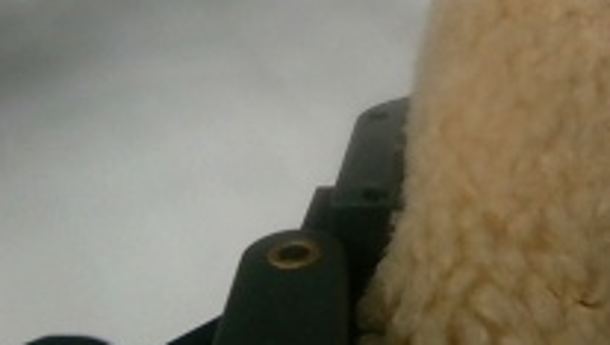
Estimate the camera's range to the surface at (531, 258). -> About 6.5 cm
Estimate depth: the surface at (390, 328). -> About 7.0 cm
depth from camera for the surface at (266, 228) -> About 21.1 cm
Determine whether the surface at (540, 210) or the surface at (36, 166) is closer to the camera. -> The surface at (540, 210)
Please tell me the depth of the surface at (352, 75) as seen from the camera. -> About 23.0 cm
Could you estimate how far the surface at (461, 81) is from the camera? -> About 7.5 cm
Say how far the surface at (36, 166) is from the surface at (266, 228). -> About 9.0 cm
